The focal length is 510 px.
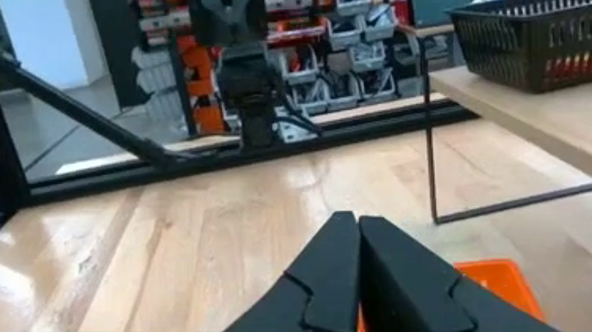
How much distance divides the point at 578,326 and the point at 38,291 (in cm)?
47.1

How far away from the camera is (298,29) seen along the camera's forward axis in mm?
2253

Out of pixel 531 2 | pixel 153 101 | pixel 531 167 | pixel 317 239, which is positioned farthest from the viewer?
pixel 153 101

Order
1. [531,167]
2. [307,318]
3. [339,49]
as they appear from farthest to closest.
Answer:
[339,49] → [531,167] → [307,318]

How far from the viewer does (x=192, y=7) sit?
489 mm

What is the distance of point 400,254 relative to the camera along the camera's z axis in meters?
0.081

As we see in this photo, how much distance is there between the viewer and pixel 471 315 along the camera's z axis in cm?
6.2

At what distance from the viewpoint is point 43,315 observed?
466 mm

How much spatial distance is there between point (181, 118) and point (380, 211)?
2396 millimetres

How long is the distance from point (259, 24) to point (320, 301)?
1.478ft

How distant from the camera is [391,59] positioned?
2410mm

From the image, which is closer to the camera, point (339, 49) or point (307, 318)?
point (307, 318)

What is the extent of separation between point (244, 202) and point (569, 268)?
358mm

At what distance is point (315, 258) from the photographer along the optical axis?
7.9 centimetres

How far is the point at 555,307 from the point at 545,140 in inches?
5.61

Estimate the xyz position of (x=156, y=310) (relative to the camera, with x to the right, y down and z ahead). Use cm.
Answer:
(-11.9, 12.4, 44.2)

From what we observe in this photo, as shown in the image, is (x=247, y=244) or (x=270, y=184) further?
(x=270, y=184)

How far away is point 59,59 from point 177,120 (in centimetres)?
169.6

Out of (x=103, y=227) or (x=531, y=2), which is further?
(x=103, y=227)

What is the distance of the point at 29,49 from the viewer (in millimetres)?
3887

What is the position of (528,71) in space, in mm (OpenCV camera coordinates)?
(153, -62, 329)

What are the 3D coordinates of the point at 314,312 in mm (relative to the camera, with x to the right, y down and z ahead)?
(2, 18, 63)

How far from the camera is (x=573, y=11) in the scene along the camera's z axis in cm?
30.6
